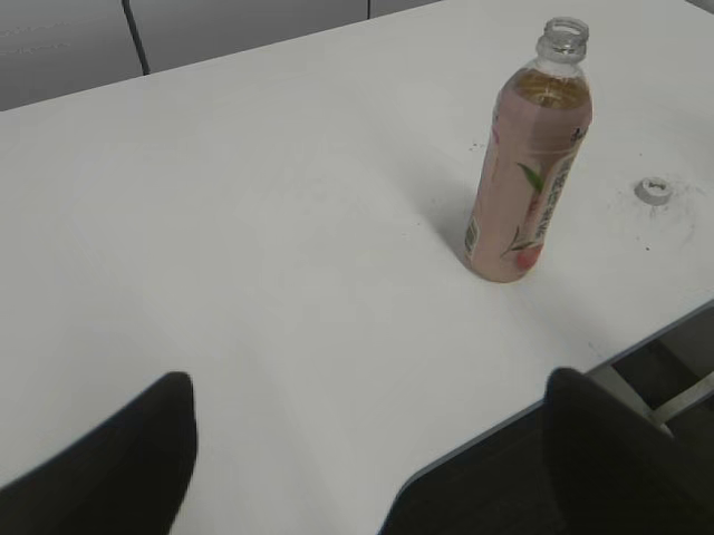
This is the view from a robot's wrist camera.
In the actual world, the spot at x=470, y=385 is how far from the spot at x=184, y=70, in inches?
20.6in
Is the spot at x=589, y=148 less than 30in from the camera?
yes
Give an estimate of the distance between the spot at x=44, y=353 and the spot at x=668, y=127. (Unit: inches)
25.4in
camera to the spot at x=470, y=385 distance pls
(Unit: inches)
15.7in
